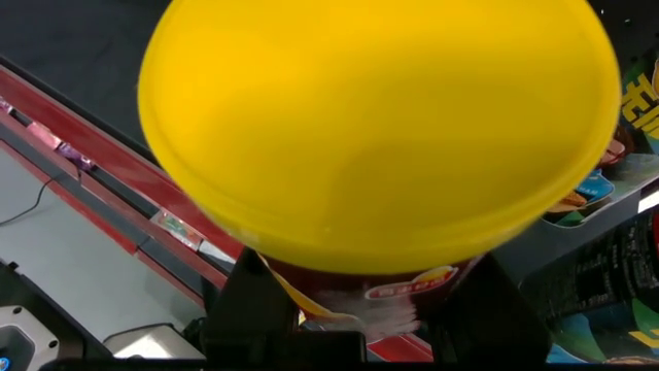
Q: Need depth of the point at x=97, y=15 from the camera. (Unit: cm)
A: approximately 42.0 cm
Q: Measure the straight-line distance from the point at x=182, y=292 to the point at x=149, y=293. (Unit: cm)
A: approximately 12.3 cm
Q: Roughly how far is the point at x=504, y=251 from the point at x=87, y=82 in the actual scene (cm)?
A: approximately 43.9 cm
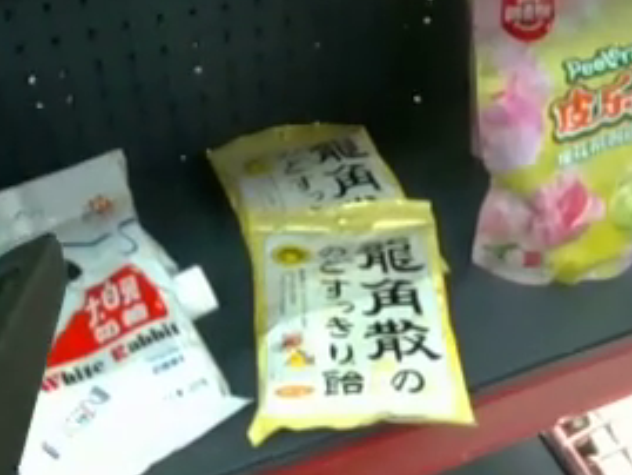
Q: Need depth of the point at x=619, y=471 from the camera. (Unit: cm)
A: approximately 89.7 cm
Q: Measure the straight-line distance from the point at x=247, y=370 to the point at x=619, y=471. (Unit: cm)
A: approximately 61.1 cm
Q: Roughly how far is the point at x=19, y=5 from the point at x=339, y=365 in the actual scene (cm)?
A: approximately 32.0 cm
